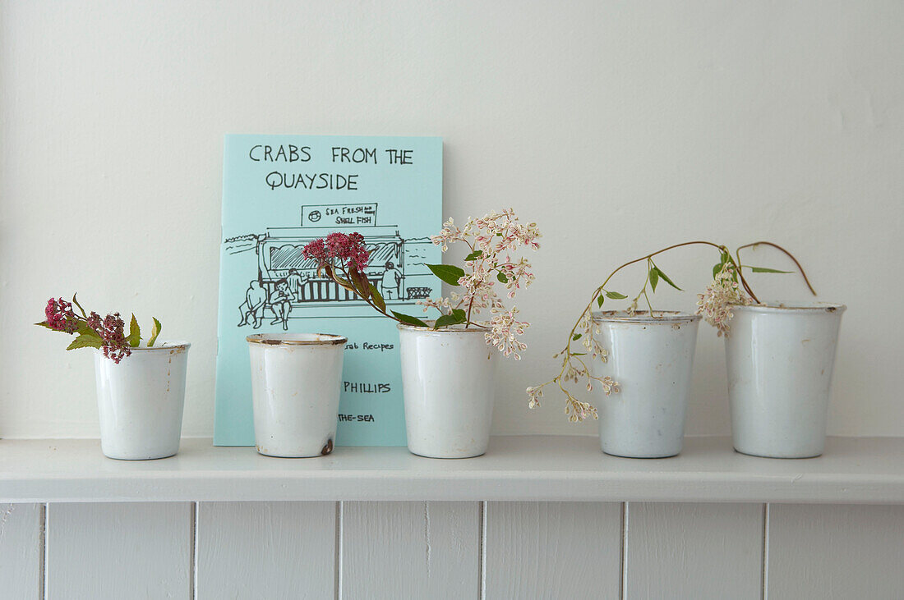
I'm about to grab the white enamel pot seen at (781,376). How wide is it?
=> about 6.5cm
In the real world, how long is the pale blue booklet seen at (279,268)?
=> about 21.7cm
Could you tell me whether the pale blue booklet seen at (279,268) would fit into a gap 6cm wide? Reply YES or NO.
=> NO
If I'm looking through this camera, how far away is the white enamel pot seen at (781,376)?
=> about 64.4cm
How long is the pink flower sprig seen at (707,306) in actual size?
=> about 18.7cm
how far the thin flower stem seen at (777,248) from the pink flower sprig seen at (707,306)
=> about 9.4cm
